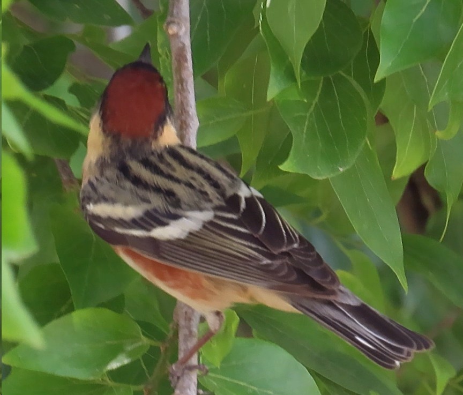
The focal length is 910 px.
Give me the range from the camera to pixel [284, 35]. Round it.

0.22 metres, roughly.

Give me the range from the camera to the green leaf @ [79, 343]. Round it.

0.23 metres, roughly.

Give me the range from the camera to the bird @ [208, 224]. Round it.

0.26 metres, roughly.

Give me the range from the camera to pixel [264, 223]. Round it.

0.26 metres, roughly.

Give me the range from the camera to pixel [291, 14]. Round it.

0.22 metres, roughly.

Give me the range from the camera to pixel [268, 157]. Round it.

0.26 metres, roughly.

